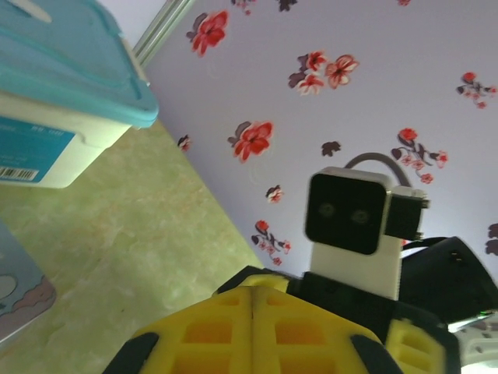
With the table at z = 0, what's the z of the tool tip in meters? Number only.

0.297

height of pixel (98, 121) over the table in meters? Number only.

0.149

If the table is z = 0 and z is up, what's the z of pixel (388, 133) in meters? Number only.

0.368

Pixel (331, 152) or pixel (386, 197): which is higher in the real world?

pixel (386, 197)

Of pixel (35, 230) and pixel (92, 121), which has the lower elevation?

pixel (35, 230)

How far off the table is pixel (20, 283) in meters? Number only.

0.074

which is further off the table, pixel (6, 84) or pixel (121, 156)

pixel (6, 84)

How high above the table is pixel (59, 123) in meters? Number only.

0.128

